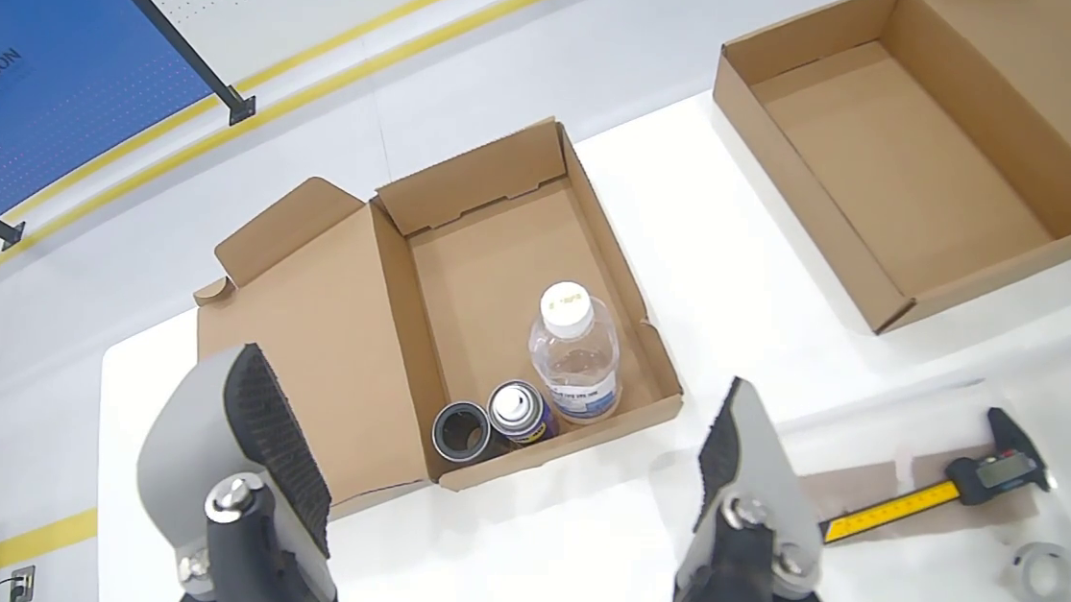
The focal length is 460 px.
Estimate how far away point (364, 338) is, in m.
0.444
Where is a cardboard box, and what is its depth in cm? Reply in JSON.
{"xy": [956, 129], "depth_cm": 43.8}
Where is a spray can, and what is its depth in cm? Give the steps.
Position in the image: (521, 414)
Endpoints: (497, 429), (543, 400)
Apparent size = √((543 − 497)² + (429 − 400)²) = 54 px
Real size ≈ 4.1 cm
Depth = focal length × real size ÷ apparent size = 460 × 4.1 ÷ 54 = 34.9 cm
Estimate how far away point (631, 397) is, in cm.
42.6
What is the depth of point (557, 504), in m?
0.415
